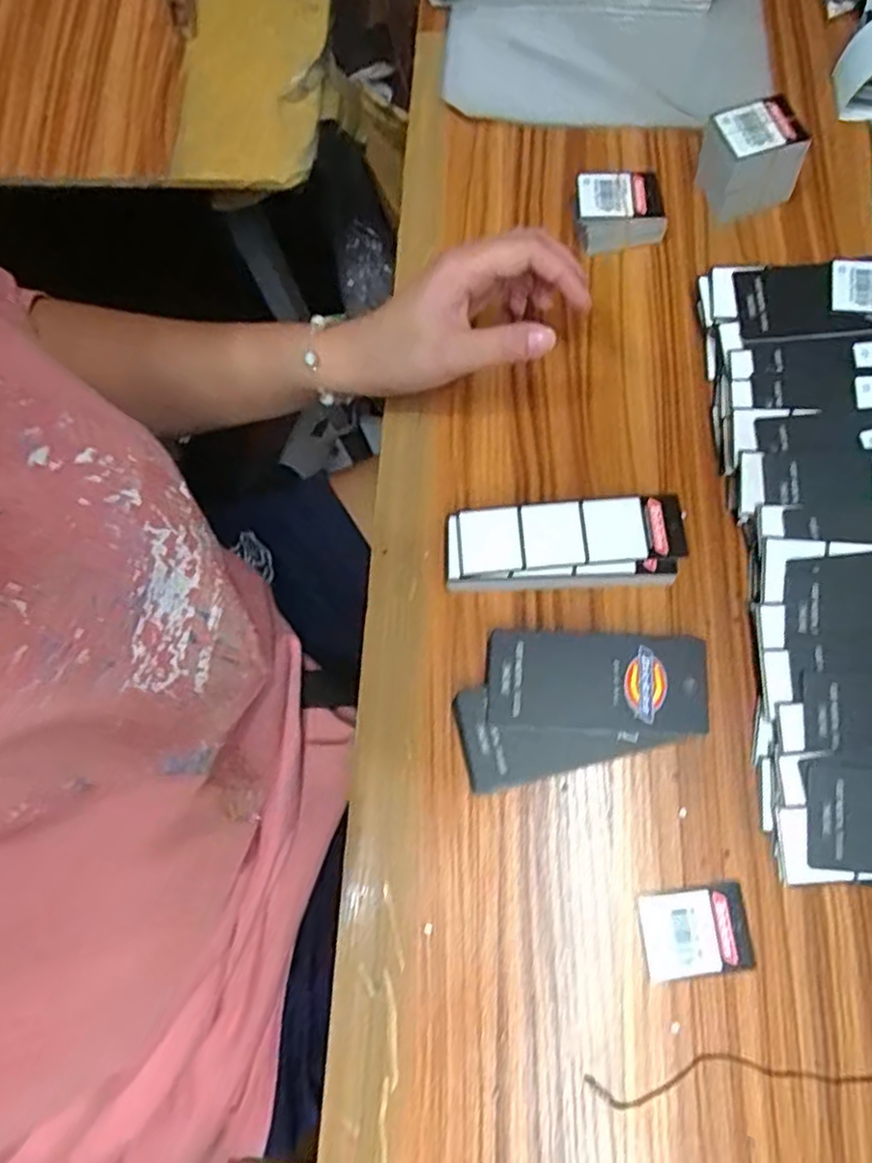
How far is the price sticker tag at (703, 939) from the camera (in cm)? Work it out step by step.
Endpoints: (641, 941), (747, 923)
Real size ≈ 5.1 cm
Size in pixels = √((747 − 641)² + (941 − 923)²) = 108 px
Focal length ≈ 680 px
Depth = focal length × real size ÷ size in pixels = 680 × 5.1 ÷ 108 = 32.1 cm
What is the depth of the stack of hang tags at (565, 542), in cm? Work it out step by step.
Endpoints: (446, 550), (685, 538)
Real size ≈ 12.9 cm
Size in pixels = √((685 − 446)² + (550 − 538)²) = 239 px
Depth = focal length × real size ÷ size in pixels = 680 × 12.9 ÷ 239 = 36.7 cm
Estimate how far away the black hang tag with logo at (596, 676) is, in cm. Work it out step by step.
Endpoints: (484, 676), (707, 687)
Real size ≈ 11.1 cm
Size in pixels = √((707 − 484)² + (687 − 676)²) = 223 px
Depth = focal length × real size ÷ size in pixels = 680 × 11.1 ÷ 223 = 33.8 cm
